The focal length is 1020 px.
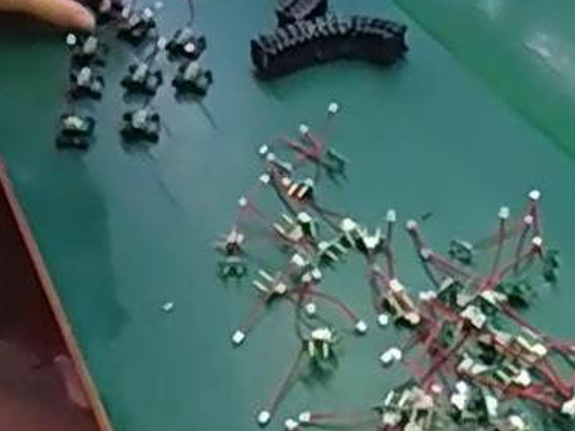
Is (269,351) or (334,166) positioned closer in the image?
(269,351)

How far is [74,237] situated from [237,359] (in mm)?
133

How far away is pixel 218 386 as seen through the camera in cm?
47.8

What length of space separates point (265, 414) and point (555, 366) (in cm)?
13.6

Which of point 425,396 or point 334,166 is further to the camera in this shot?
point 334,166

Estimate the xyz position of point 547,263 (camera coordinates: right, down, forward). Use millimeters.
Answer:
(133, 24, 523)

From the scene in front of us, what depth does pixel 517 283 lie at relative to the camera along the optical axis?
50.9 centimetres

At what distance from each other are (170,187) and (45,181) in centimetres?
7.5

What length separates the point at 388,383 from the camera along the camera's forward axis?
1.555ft

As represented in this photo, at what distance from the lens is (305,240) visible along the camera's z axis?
0.550 meters

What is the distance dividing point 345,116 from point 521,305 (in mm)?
215

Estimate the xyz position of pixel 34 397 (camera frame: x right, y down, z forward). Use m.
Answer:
(-0.184, 0.133, 0.739)

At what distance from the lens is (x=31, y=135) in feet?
2.087

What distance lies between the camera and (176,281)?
1.754 ft

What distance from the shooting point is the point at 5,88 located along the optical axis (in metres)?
0.679

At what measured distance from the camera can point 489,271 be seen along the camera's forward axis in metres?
0.520

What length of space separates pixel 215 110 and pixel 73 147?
0.325ft

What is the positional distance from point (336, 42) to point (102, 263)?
9.02 inches

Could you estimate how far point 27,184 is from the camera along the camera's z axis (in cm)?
60.6

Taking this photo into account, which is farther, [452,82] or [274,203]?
[452,82]

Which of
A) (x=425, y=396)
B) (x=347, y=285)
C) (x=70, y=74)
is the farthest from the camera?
(x=70, y=74)

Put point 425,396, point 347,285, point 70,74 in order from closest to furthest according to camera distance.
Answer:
point 425,396, point 347,285, point 70,74

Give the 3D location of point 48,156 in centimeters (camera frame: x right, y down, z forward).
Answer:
(-14.6, -3.6, 62.1)
